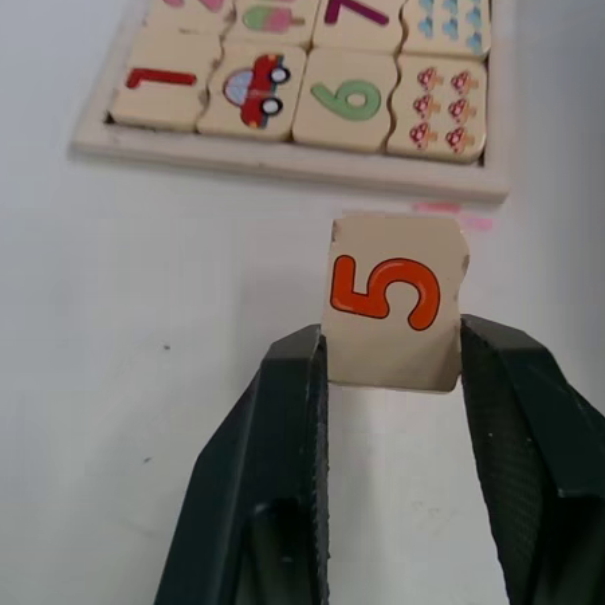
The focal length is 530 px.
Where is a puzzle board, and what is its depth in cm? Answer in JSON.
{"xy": [344, 71], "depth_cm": 16.1}
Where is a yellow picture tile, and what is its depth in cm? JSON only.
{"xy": [344, 107], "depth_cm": 15.5}
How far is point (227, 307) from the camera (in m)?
0.135
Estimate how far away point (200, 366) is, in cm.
13.0
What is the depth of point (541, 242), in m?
0.144
